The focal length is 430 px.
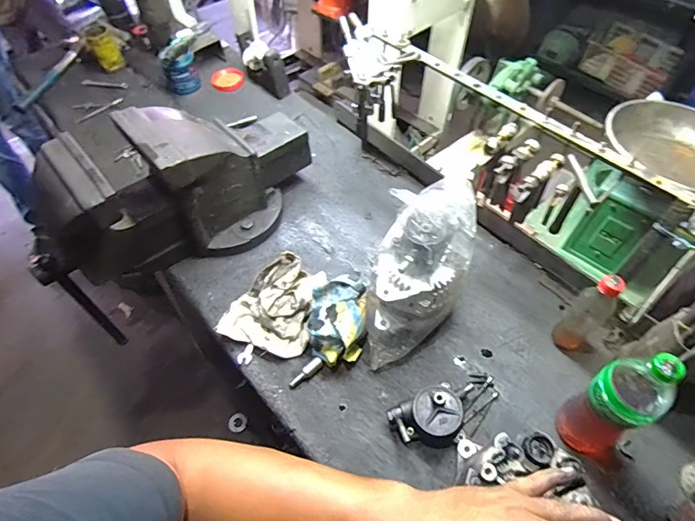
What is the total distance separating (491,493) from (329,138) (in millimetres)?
974

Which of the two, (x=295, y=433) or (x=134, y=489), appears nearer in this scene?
(x=134, y=489)

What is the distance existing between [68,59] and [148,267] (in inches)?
35.61

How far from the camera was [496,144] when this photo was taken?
68.7 centimetres

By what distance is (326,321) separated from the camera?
74.6 centimetres

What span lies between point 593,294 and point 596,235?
0.269 m

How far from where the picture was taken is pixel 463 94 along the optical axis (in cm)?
111.4

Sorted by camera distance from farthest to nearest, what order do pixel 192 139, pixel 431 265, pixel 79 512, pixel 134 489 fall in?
pixel 192 139
pixel 431 265
pixel 134 489
pixel 79 512

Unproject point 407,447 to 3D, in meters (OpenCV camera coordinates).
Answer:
(0.096, 0.302, 0.699)

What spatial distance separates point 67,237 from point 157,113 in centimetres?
28.5

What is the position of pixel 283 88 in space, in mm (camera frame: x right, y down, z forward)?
(-183, -493, 1230)

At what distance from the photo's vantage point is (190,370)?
159.9cm

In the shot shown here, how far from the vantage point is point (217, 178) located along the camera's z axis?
80.0 centimetres

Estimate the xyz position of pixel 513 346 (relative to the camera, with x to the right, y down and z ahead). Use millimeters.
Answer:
(304, 158, 792)

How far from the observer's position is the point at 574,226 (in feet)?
3.041

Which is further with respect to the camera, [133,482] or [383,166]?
[383,166]

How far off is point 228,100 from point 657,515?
1.357m

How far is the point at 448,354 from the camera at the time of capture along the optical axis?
2.583 ft

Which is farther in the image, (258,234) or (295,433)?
(258,234)

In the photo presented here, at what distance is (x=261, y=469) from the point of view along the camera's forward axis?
39.4 cm

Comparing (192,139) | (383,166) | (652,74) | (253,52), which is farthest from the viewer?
(652,74)

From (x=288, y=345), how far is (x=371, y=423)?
0.203 meters

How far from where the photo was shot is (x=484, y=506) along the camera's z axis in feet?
1.176
